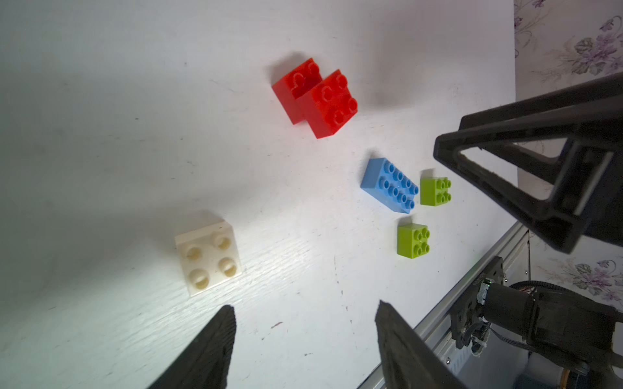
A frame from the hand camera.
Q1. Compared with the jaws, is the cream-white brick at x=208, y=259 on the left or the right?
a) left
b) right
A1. a

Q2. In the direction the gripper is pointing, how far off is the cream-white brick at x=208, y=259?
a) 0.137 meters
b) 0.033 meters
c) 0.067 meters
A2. b

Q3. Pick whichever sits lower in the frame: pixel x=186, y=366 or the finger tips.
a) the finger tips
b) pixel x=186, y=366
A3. b

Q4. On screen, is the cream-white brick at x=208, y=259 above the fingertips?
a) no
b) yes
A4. b

